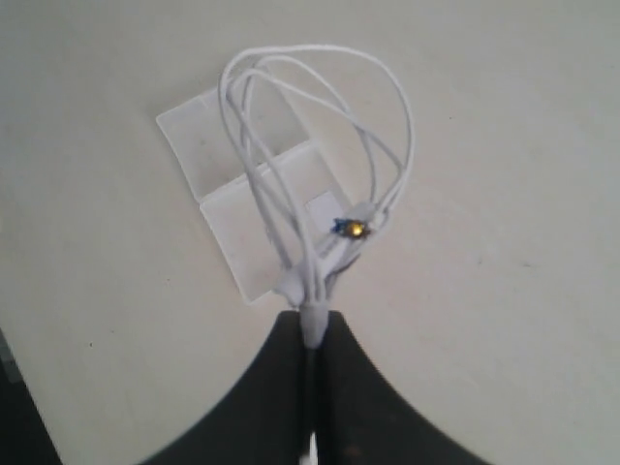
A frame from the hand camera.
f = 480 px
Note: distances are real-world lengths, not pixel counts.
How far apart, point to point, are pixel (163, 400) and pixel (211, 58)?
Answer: 303 mm.
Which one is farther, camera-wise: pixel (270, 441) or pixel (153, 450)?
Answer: Pixel (153, 450).
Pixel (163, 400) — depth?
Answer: 356 mm.
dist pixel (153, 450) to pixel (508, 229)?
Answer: 307 mm.
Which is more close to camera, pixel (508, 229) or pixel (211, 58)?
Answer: Pixel (508, 229).
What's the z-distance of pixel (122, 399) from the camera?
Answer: 361 mm.
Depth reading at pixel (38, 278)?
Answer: 404 mm.
